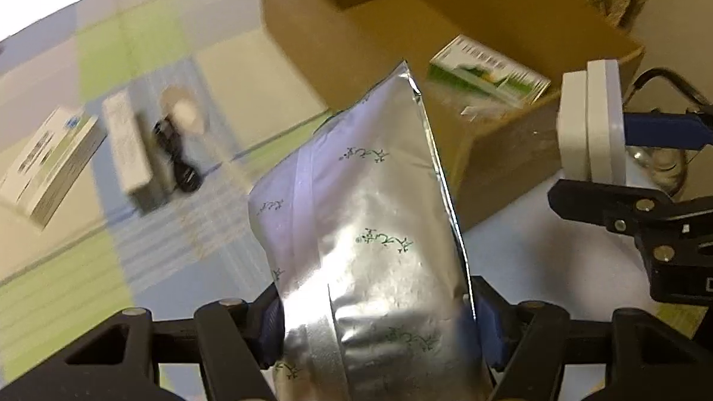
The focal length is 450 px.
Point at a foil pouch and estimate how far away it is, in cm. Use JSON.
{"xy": [364, 224], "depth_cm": 12.9}
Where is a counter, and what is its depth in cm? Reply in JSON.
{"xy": [55, 295], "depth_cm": 28.5}
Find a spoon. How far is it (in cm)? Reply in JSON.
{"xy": [185, 105], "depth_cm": 40.0}
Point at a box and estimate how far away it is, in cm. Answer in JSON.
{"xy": [506, 147], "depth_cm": 27.8}
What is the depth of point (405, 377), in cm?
11.4
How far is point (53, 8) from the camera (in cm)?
112.5
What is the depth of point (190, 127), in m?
0.394
